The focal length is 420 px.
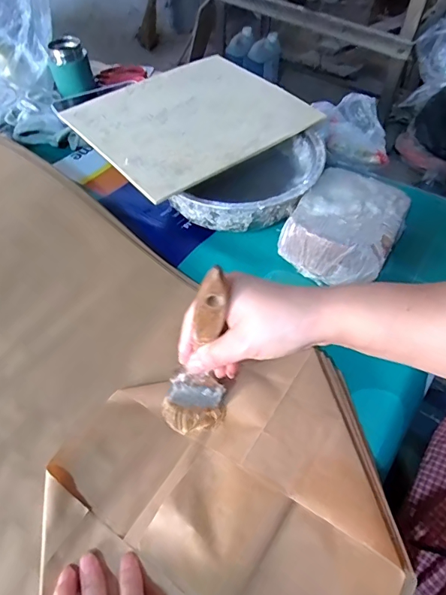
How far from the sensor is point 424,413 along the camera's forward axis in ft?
1.675

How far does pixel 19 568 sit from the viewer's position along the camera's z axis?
30.8cm

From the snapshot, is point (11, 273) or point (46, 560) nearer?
point (46, 560)

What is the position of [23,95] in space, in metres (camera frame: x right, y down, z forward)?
(-0.325, -0.328, 0.683)

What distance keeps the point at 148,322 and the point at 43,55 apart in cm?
54.4

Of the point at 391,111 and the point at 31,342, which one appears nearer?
the point at 31,342

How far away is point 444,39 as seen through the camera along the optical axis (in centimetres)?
169.8

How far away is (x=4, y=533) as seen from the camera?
315mm

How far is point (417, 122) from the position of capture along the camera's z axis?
1.833 meters

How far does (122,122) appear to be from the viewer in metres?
0.554

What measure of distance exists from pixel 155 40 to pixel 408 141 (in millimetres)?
1527

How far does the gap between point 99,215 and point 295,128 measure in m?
0.280

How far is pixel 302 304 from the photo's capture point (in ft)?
0.978

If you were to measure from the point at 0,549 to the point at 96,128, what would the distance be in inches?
18.32

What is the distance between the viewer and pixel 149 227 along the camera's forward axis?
551 mm

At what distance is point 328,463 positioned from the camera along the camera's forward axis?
33.7 centimetres

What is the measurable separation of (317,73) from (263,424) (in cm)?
208.7

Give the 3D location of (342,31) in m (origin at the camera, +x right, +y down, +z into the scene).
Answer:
(0.478, -1.059, 1.674)

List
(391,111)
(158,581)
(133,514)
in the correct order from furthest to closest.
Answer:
(391,111), (133,514), (158,581)

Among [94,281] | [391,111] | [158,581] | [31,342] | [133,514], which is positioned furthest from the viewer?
[391,111]

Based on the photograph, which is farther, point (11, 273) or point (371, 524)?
point (11, 273)

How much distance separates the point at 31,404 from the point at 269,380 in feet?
0.700

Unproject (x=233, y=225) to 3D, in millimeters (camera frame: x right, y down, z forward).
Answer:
(12, -87, 506)
